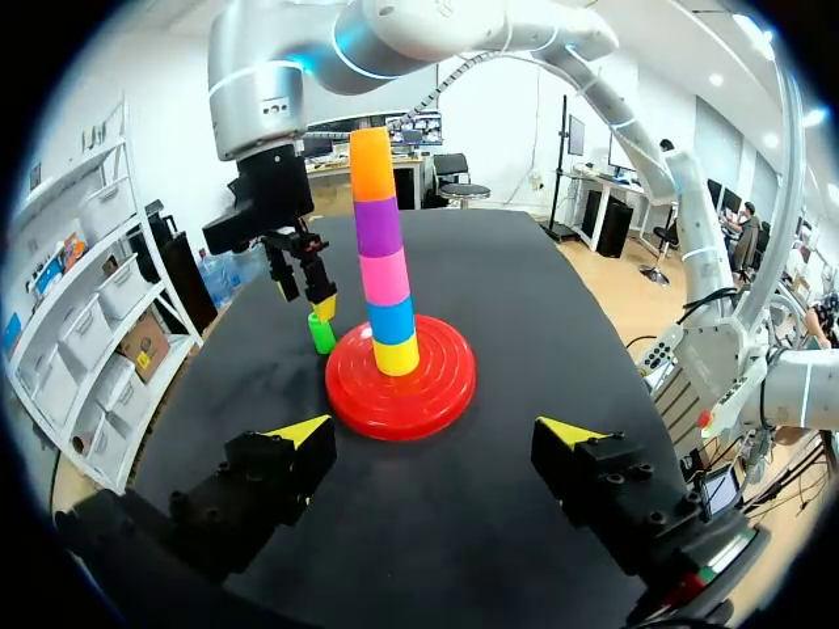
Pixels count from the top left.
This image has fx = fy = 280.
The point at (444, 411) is 2.0 cm above the table.
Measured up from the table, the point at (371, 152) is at 23.6 cm.
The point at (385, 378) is 2.3 cm above the table.
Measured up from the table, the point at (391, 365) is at 3.9 cm.
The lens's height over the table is 24.9 cm.
